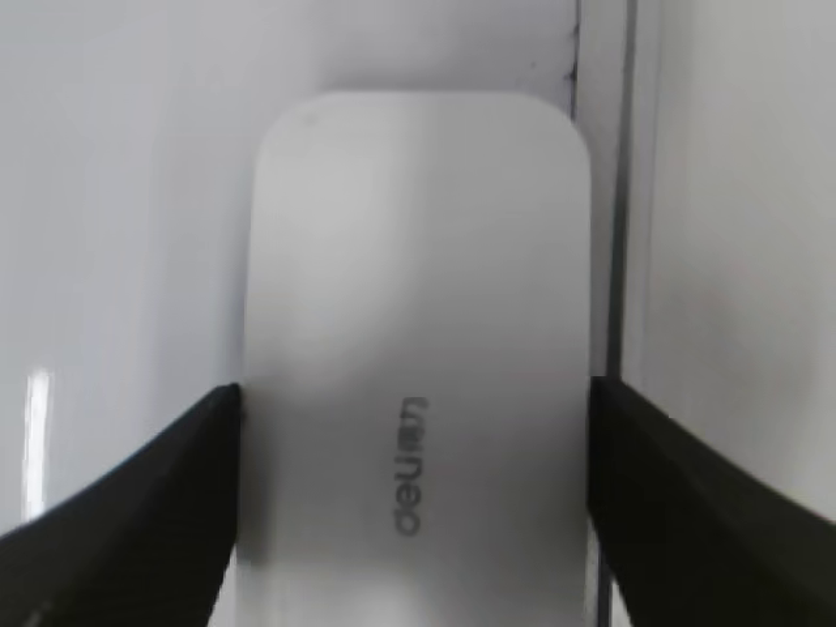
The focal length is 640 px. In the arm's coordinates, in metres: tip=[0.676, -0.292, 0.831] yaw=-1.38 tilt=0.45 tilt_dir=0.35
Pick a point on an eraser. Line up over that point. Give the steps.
Eraser: at (419, 301)
Where the gripper would land: (414, 424)
Error right in the image ~ 0.001 m
Error up in the image ~ 0.023 m
Image right, in the arm's axes = (cos(yaw), sin(yaw)) = (cos(-1.38), sin(-1.38)) = (0.190, -0.982)
Image up, in the arm's axes = (-sin(yaw), cos(yaw)) = (0.982, 0.190)
Move = error right * image right + error up * image up = 0.001 * (0.190, -0.982) + 0.023 * (0.982, 0.190) = (0.023, 0.003) m
Goal = tip + move = (0.676, -0.292) + (0.023, 0.003) = (0.699, -0.289) m
Distance to move = sqrt(0.023**2 + 0.003**2) = 0.023 m
Already lined up (within 0.02 m)? 0.023 >= 0.02, so no
